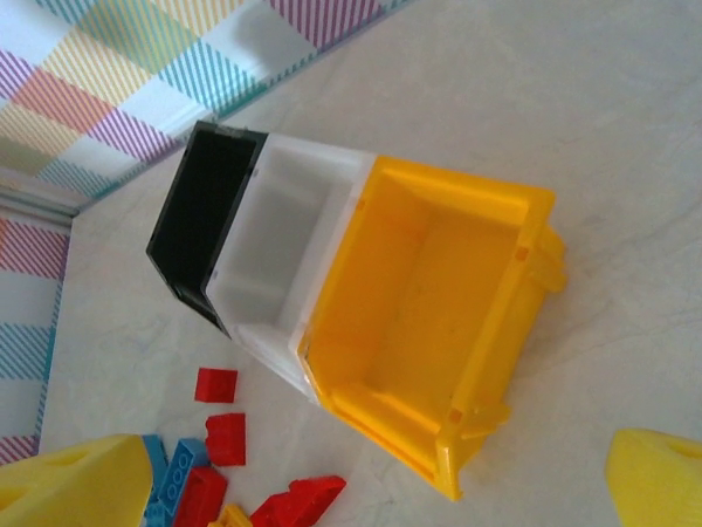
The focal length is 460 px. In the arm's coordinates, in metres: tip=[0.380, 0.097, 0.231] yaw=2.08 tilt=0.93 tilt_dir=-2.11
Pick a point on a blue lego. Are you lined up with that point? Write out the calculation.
Blue lego: at (191, 453)
Going straight down, the gripper lands at: (587, 437)
Gap right in the picture ≈ -0.350 m
Gap up in the picture ≈ -0.013 m
Picture right, in the arm's axes = (cos(yaw), sin(yaw)) = (cos(2.08), sin(2.08)) = (-0.487, 0.873)
Picture up, in the arm's axes = (-sin(yaw), cos(yaw)) = (-0.873, -0.487)
Move = gap right · picture right + gap up · picture up = -0.350 · (-0.487, 0.873) + (-0.013) · (-0.873, -0.487) = (0.182, -0.299) m
Target = tip + move = (0.380, 0.097) + (0.182, -0.299) = (0.562, -0.202) m
Distance to move = √(0.182² + (-0.299)²) = 0.350 m
Lined up (within 0.02 m)? 0.350 ≥ 0.02, so no
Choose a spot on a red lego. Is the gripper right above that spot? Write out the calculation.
Red lego: at (217, 383)
Going straight down, the gripper lands at: (587, 437)
Gap right in the picture ≈ -0.314 m
Gap up in the picture ≈ 0.051 m
Picture right, in the arm's axes = (cos(yaw), sin(yaw)) = (cos(2.08), sin(2.08)) = (-0.487, 0.873)
Picture up, in the arm's axes = (-sin(yaw), cos(yaw)) = (-0.873, -0.487)
Move = gap right · picture right + gap up · picture up = -0.314 · (-0.487, 0.873) + 0.051 · (-0.873, -0.487) = (0.108, -0.299) m
Target = tip + move = (0.380, 0.097) + (0.108, -0.299) = (0.488, -0.202) m
Distance to move = √(0.108² + (-0.299)²) = 0.318 m
Lined up (within 0.02 m)? 0.318 ≥ 0.02, so no
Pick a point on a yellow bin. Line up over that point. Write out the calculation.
Yellow bin: at (448, 262)
Going straight down, the gripper lands at: (587, 437)
Gap right in the picture ≈ -0.077 m
Gap up in the picture ≈ 0.123 m
Picture right, in the arm's axes = (cos(yaw), sin(yaw)) = (cos(2.08), sin(2.08)) = (-0.487, 0.873)
Picture up, in the arm's axes = (-sin(yaw), cos(yaw)) = (-0.873, -0.487)
Move = gap right · picture right + gap up · picture up = -0.077 · (-0.487, 0.873) + 0.123 · (-0.873, -0.487) = (-0.070, -0.127) m
Target = tip + move = (0.380, 0.097) + (-0.070, -0.127) = (0.310, -0.030) m
Distance to move = √((-0.070)² + (-0.127)²) = 0.145 m
Lined up to begin with (within 0.02 m)? 0.145 ≥ 0.02, so no
